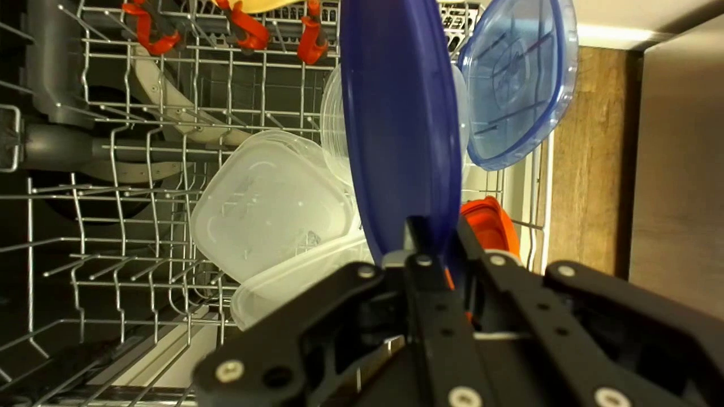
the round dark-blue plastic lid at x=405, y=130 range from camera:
0.162 metres
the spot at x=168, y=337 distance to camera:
0.518 metres
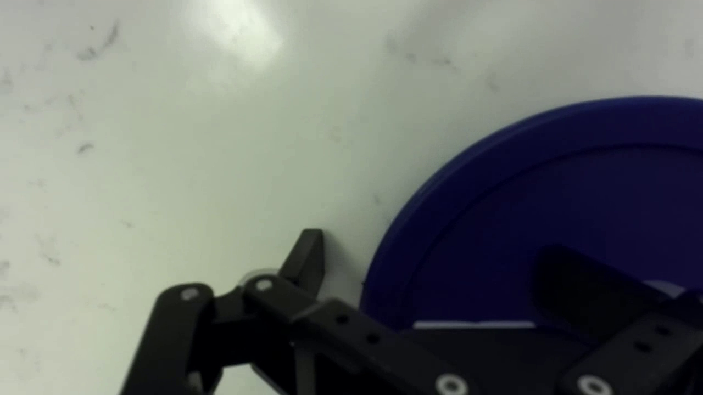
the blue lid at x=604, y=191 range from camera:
0.142 metres
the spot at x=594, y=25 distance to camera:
0.134 metres
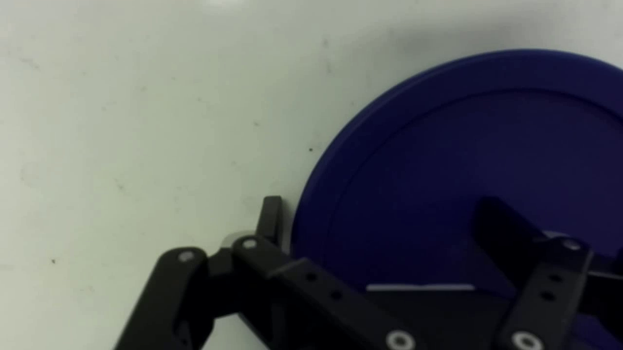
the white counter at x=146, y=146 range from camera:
0.159 metres
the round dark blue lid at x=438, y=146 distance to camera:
0.149 metres
